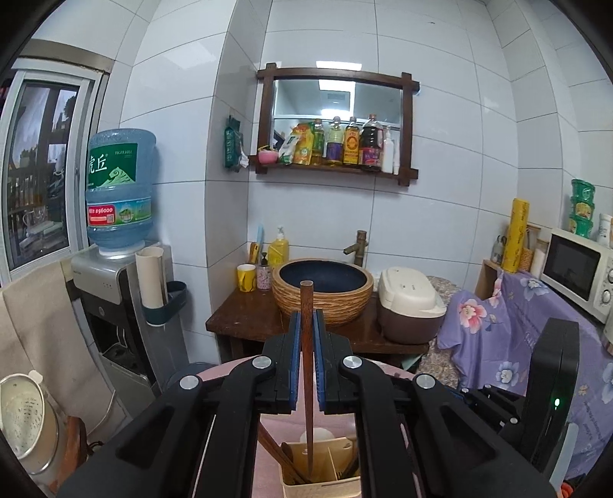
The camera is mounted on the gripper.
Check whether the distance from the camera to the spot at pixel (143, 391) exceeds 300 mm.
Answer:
yes
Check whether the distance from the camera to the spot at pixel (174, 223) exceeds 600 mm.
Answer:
yes
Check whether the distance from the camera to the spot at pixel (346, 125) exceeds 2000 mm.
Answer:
no
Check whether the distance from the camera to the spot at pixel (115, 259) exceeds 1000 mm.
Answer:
no
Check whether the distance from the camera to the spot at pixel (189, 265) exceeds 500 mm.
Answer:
yes
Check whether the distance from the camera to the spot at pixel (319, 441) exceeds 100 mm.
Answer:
yes
